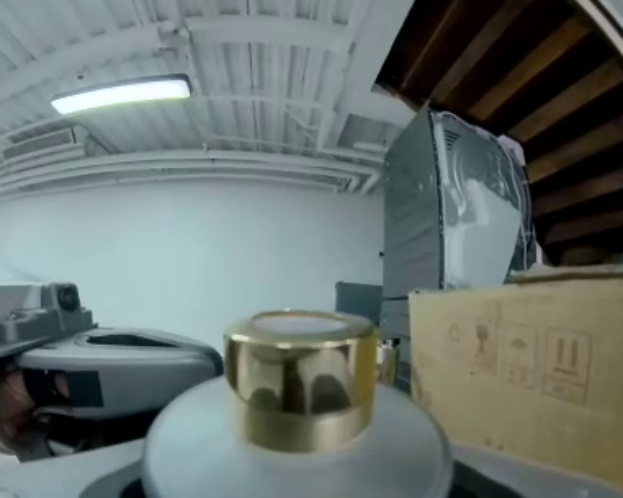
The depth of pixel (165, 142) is 2.61 m.
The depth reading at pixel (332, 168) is 2.66 m.
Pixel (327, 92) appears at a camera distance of 1.94 m.
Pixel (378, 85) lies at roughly 1.78 m from the camera.
